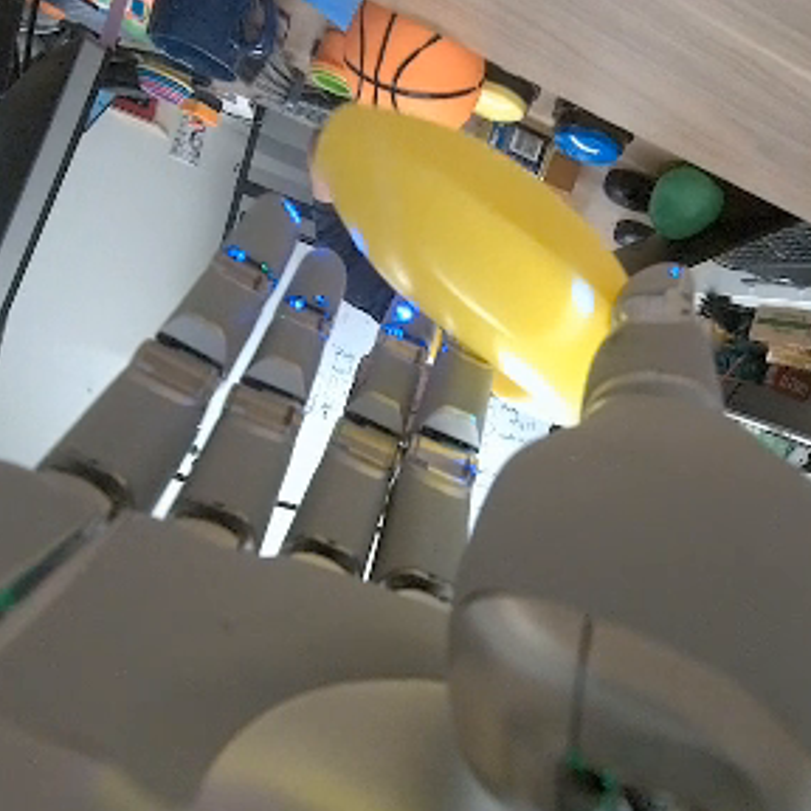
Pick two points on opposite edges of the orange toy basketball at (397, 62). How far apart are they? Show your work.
Actual size ~ 10.2 cm
Edges: (349, 46), (477, 89)
Apparent size = sqrt((477 - 349)**2 + (89 - 46)**2) = 135 px
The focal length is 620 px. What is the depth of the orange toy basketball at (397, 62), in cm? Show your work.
Distance = focal length * actual size / apparent size = 620 * 10.2 / 135 = 46.8 cm
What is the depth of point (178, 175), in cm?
202.6
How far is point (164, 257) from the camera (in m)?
2.055
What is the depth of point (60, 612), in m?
0.059
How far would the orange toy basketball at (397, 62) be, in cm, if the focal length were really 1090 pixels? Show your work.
Distance = focal length * actual size / apparent size = 1090 * 10.2 / 135 = 82.4 cm
